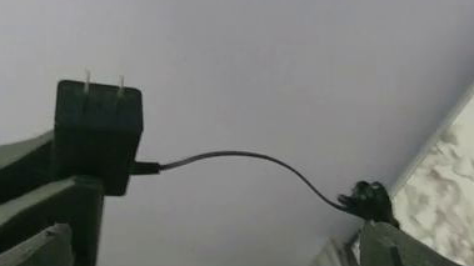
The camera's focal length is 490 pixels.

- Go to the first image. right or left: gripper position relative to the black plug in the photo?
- Right
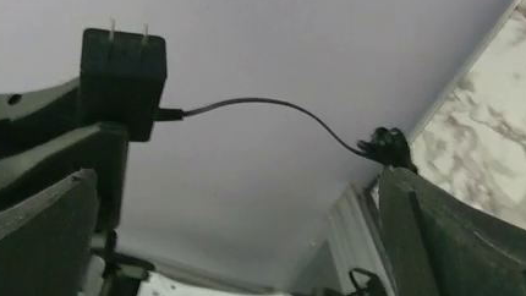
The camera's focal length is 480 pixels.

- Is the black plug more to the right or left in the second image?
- Left
